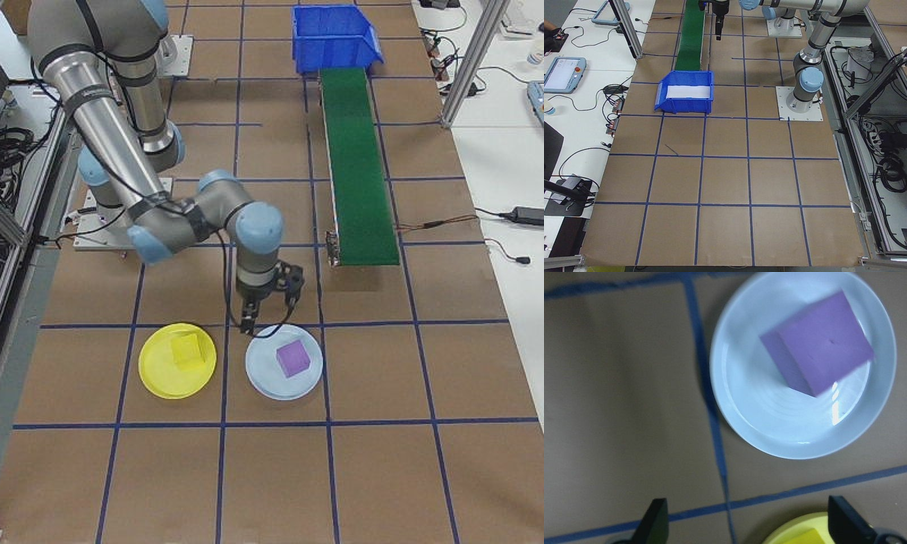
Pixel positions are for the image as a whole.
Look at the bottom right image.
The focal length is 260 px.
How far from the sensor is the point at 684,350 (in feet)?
0.844

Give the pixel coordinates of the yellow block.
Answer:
[806, 537]

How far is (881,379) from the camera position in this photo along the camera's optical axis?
279 mm

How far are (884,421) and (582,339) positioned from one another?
331 mm

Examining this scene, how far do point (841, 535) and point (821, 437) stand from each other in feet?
0.557

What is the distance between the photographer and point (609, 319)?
24.3 centimetres

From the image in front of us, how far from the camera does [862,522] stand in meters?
0.116

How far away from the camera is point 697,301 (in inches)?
9.78

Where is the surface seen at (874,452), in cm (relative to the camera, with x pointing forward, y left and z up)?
(30.9, -17.3, -5.2)

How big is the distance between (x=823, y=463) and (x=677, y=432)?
0.171 metres

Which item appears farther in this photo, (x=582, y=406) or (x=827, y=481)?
(x=827, y=481)

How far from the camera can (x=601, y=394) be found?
25.8 cm

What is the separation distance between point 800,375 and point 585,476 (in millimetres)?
239

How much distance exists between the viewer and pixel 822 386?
21.1 cm

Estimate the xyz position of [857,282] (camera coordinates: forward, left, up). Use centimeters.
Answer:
(24.9, -12.4, 12.0)

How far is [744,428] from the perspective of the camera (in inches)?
10.67

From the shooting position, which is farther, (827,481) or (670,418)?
(827,481)
